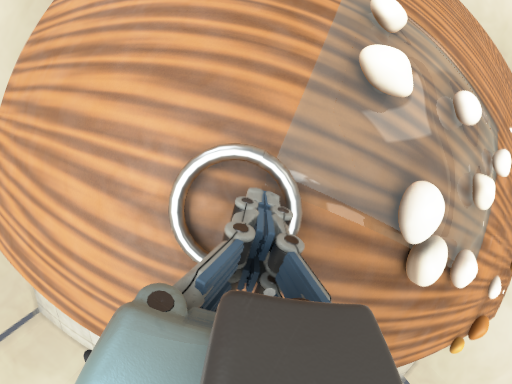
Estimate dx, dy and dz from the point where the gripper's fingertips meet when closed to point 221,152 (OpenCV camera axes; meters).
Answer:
(-0.027, -0.057, 0.004)

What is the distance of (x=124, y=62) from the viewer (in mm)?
152

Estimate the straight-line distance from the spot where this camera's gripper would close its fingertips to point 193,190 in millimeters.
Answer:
63

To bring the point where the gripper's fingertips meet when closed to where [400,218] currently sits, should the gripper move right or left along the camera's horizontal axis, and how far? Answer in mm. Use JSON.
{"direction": "right", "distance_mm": 145}

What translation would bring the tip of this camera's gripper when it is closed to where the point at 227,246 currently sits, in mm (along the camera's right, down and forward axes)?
(-11, -4, -69)

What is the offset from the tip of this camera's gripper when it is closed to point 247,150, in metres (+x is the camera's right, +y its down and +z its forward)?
(-0.006, -0.058, 0.005)

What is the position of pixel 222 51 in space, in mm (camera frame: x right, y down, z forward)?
(-33, -136, 158)

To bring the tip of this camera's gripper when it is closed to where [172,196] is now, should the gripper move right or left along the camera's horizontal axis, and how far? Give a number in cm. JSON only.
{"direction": "left", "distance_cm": 6.8}

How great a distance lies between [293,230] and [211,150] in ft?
0.301

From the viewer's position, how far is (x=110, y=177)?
6.31 inches

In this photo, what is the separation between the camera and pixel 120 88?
0.505 feet

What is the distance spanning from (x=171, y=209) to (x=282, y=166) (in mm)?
97

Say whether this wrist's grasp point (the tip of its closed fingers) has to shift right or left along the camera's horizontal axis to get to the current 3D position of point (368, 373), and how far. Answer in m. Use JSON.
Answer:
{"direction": "right", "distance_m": 0.017}

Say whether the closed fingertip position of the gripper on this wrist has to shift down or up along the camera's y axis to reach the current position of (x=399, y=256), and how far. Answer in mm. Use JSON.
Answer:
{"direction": "down", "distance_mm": 50}

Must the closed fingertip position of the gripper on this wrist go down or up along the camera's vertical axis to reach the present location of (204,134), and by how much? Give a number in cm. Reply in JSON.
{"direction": "up", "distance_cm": 7.6}

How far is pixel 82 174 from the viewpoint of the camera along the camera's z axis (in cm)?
15.7

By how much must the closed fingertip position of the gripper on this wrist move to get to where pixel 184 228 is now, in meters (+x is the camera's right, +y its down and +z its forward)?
(-0.059, 0.005, 0.010)

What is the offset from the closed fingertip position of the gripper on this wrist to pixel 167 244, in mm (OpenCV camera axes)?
(-82, 23, 21)

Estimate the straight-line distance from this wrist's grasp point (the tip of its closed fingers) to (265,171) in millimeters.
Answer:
49
